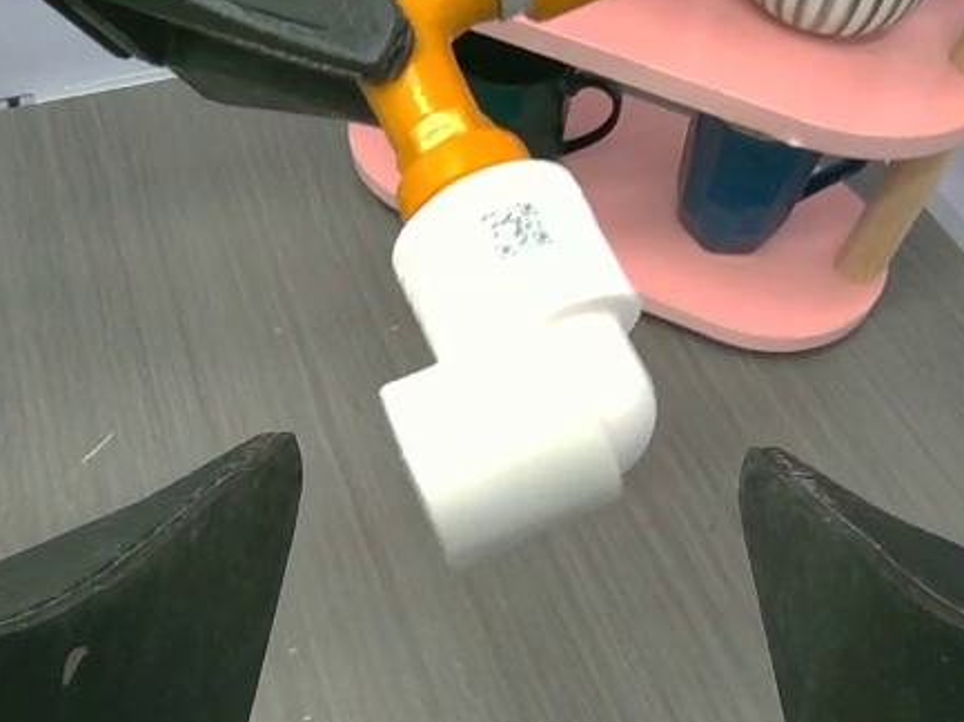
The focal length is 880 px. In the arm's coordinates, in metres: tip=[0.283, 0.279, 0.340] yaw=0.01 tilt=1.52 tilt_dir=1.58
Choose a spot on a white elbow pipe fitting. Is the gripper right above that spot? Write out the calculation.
White elbow pipe fitting: at (519, 431)
Where the gripper would land: (514, 467)
Offset right in the image ≈ -0.001 m
Offset up in the image ≈ 0.000 m
Image right, in the arm's axes = (cos(yaw), sin(yaw)) = (cos(0.01), sin(0.01)) = (1.000, 0.010)
Image up, in the arm's axes = (-sin(yaw), cos(yaw)) = (-0.010, 1.000)
Move = offset right × image right + offset up × image up = -0.001 × (1.000, 0.010) + 0.000 × (-0.010, 1.000) = (-0.001, 0.000) m
Target = tip + move = (0.283, 0.279) + (-0.001, 0.000) = (0.282, 0.279) m
Distance to move = √((-0.001)² + 0.000²) = 0.001 m
Lined up (within 0.02 m)? 0.001 < 0.02, so yes
